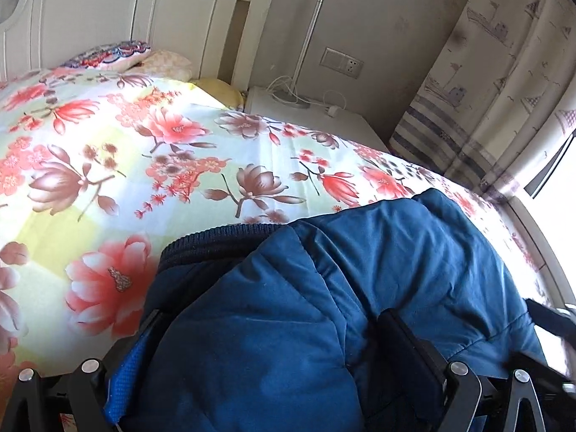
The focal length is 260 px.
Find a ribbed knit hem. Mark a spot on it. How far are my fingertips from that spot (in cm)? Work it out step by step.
Where the fingertips would meet: at (268, 309), depth ≈ 13.1 cm
Ribbed knit hem: at (232, 240), depth ≈ 12.6 cm
Forward = object depth − fingertip depth = 12.6 − 13.1 = -0.5 cm
Right of the fingertips ≈ -1.7 cm
Down from the fingertips ≈ -3.6 cm
Straight-line distance = √(forward² + right² + down²) = √((-0.5)² + (-1.7)² + (-3.6)²) = 4.0 cm
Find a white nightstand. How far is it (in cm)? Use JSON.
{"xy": [346, 125], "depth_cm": 86.6}
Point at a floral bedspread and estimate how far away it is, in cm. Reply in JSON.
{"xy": [64, 178], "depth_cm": 15.7}
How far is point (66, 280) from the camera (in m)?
0.13
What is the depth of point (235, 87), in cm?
89.1
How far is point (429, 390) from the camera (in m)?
0.06
